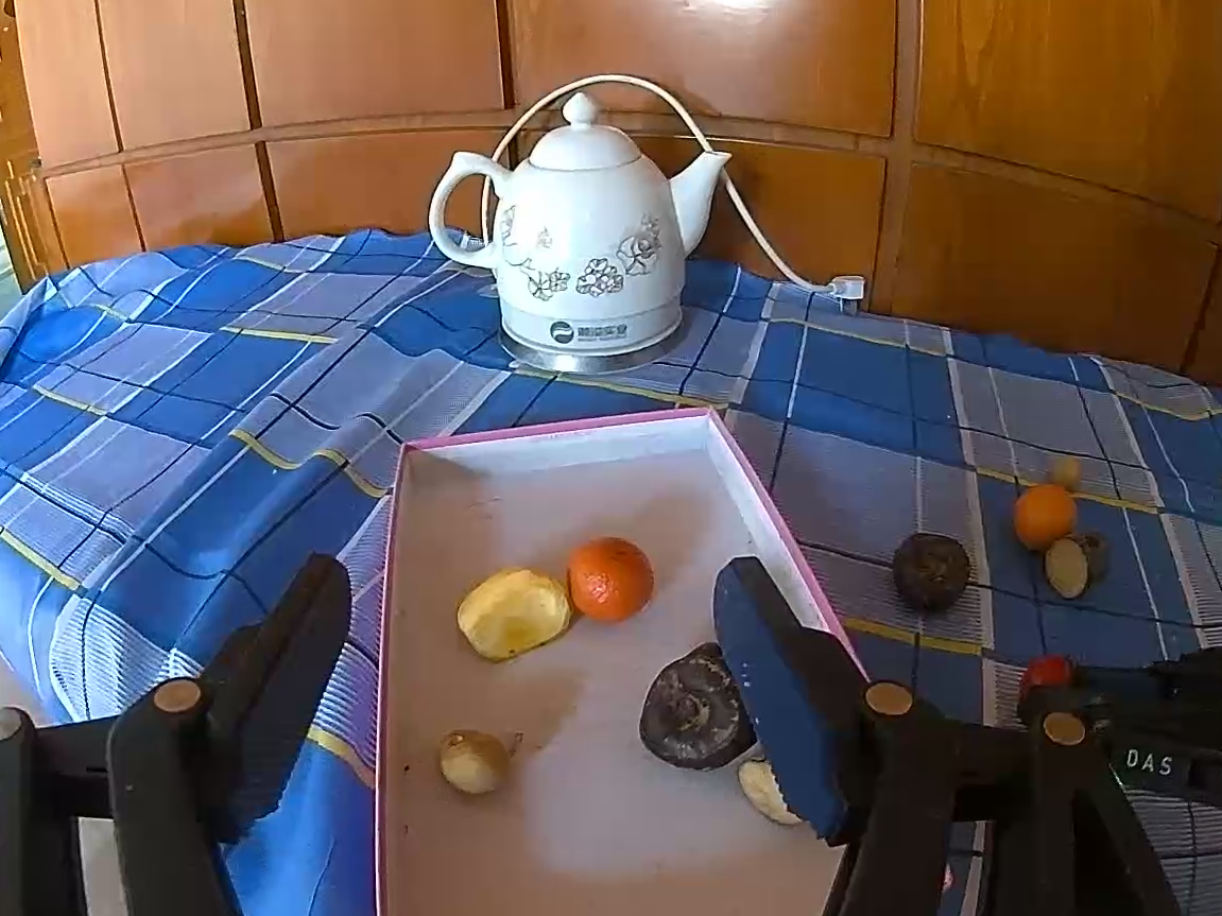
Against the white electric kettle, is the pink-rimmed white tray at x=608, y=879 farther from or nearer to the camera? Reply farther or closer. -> Closer
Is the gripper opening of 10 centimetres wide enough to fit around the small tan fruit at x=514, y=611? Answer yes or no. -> Yes
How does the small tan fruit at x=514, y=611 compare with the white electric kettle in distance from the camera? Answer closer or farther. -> Closer
